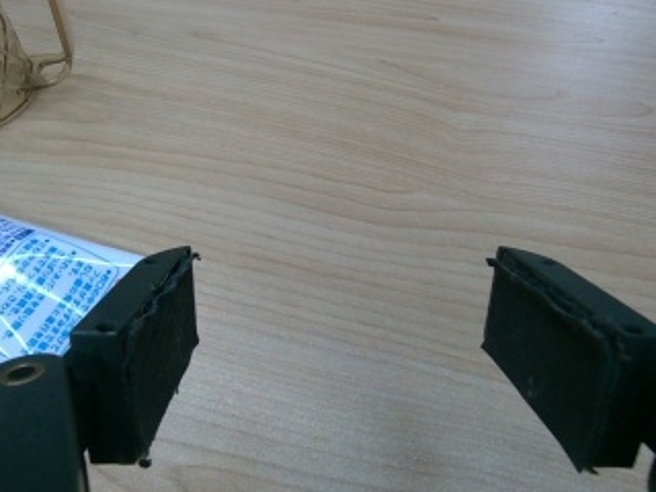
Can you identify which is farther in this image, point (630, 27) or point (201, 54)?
point (630, 27)

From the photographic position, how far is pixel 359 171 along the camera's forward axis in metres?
0.201

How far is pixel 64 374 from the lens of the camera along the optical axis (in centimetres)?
6.0

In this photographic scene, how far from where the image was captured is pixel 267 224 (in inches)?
7.16

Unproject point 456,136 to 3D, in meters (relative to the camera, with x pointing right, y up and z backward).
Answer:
(0.061, 0.053, -0.217)

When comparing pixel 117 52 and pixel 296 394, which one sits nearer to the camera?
pixel 296 394

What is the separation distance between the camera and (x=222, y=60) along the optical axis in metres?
0.251

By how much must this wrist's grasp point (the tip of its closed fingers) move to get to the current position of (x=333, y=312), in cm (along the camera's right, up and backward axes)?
(-0.1, -1.7, -4.7)

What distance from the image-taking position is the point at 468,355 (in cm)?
15.2

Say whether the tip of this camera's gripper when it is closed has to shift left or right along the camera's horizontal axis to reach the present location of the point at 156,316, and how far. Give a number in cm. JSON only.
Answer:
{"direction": "left", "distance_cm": 3.1}

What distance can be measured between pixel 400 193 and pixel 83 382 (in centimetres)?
15.4

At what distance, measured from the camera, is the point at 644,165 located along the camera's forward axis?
0.687 feet

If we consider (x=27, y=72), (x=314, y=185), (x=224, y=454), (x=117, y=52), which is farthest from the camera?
(x=117, y=52)

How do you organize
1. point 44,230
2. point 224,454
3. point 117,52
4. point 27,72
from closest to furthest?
1. point 224,454
2. point 44,230
3. point 27,72
4. point 117,52

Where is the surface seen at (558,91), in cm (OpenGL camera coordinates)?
(12.1, 8.2, -24.1)

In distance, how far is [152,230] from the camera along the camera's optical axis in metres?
0.178

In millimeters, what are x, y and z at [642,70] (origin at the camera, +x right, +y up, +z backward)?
(173, 97, -254)

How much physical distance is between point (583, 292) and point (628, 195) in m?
0.150

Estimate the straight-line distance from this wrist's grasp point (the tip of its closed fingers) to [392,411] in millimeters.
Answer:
56

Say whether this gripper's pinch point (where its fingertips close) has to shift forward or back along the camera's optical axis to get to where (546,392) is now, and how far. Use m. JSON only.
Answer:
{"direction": "back", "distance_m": 0.031}

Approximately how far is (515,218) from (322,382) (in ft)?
0.348

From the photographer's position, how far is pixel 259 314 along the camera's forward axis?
6.20 inches

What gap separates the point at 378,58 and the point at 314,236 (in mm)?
133

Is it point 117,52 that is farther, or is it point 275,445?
point 117,52

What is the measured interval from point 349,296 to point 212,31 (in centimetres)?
19.9

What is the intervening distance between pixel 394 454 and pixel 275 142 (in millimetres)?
143

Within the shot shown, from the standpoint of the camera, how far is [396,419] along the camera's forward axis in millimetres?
139
